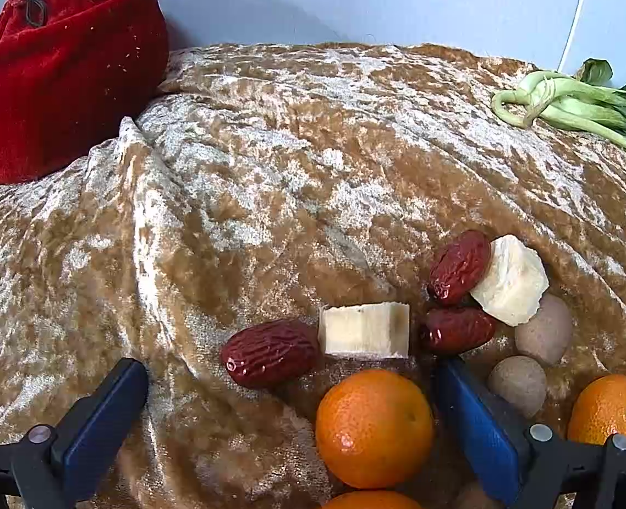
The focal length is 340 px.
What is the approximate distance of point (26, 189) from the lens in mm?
138

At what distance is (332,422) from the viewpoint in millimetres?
74

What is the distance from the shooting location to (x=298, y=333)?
9.3cm

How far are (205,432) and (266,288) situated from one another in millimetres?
50

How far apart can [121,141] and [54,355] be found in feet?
0.335

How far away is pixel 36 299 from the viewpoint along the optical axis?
0.324 ft

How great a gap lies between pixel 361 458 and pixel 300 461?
2.3 cm

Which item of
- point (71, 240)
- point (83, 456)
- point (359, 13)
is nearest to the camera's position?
point (83, 456)

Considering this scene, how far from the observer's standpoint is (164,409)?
8.4 cm

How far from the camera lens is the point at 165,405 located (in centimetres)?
8.5

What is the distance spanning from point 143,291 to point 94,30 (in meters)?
0.139

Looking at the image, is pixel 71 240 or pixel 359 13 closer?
pixel 71 240

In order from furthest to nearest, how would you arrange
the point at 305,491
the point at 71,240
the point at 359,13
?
the point at 359,13 > the point at 71,240 > the point at 305,491

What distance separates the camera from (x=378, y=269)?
11.7 centimetres

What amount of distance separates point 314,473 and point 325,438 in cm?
1.9

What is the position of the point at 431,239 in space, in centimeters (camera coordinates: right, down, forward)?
(4.5, -0.6, 12.4)

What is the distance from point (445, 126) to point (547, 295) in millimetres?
106

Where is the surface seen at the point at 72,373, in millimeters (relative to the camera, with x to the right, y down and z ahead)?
(-78, 39, 85)

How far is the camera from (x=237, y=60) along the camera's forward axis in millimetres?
200

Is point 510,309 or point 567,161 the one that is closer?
point 510,309

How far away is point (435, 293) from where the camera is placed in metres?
0.108

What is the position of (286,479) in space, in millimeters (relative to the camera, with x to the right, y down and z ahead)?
(-6, 63, 79)

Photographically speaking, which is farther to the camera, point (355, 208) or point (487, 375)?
point (355, 208)
